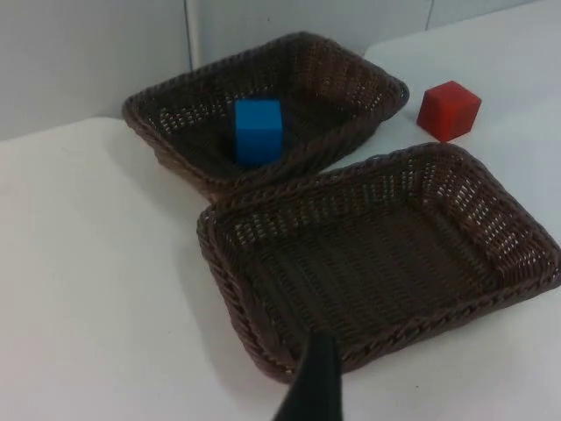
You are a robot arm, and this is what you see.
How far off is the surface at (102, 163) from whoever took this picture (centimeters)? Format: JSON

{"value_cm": 62}

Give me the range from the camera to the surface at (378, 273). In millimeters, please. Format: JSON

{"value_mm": 512}

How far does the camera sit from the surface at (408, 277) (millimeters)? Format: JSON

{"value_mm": 510}

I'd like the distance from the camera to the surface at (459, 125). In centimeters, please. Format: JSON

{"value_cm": 67}

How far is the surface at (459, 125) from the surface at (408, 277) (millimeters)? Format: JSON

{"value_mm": 253}

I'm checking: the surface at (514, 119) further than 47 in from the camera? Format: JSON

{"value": false}

